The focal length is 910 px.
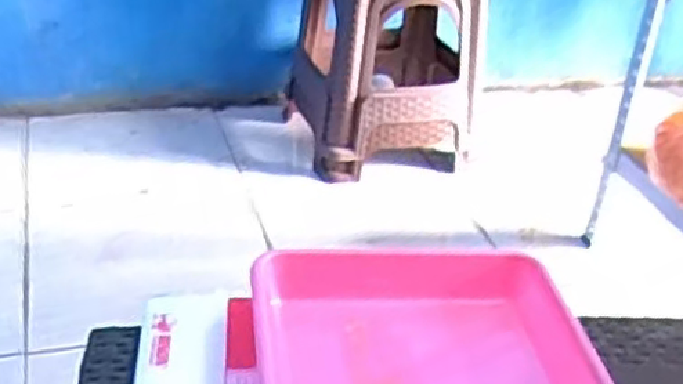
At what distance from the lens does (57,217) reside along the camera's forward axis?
1649 mm

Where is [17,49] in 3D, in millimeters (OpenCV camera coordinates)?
(-670, -296, 1879)

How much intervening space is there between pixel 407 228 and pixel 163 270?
465 mm

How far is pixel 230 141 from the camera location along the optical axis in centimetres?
196.7

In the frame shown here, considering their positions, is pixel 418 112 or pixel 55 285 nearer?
pixel 55 285

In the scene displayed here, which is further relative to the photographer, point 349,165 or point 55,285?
point 349,165

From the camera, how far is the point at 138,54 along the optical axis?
6.687 ft

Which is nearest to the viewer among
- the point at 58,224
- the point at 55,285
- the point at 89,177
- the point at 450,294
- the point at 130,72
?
the point at 450,294

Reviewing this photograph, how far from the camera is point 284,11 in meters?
2.06

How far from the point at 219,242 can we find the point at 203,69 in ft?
2.05

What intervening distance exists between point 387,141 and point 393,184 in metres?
0.09

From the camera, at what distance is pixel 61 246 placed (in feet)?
5.11

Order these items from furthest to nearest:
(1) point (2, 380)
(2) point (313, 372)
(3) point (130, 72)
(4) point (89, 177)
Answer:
(3) point (130, 72) → (4) point (89, 177) → (1) point (2, 380) → (2) point (313, 372)

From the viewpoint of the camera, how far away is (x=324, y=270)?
67.2 cm

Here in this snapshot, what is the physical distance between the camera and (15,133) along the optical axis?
1915mm

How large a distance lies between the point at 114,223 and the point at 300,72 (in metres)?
0.53

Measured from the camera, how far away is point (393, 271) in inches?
26.72

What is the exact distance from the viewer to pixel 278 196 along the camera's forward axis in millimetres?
1745

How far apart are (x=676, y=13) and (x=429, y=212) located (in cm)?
117.3

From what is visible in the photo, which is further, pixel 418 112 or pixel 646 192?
pixel 418 112

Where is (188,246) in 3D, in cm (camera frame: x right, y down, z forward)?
(-26.7, 9.5, 159.5)

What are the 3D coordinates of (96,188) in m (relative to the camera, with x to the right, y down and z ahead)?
(-0.472, -0.007, 1.756)

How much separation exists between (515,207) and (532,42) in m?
0.73
